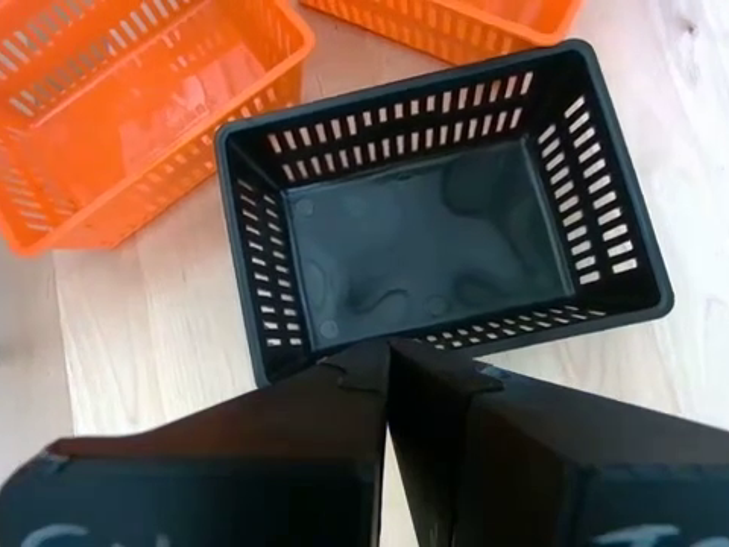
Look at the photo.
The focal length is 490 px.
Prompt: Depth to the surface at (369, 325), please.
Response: 9.2 in

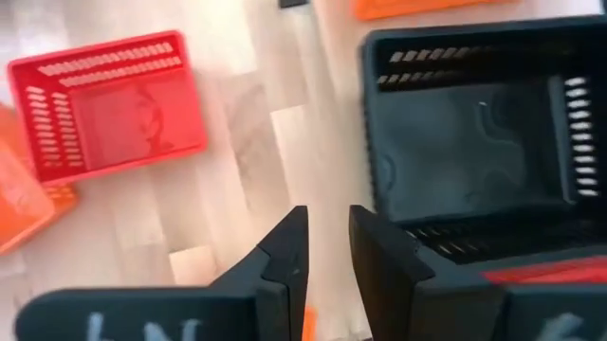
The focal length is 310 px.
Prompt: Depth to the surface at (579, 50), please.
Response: 11.6 in

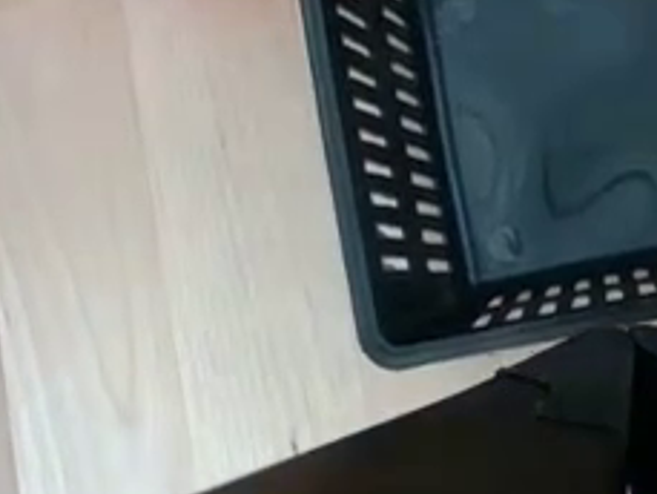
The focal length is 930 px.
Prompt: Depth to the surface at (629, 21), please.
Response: 8.7 in

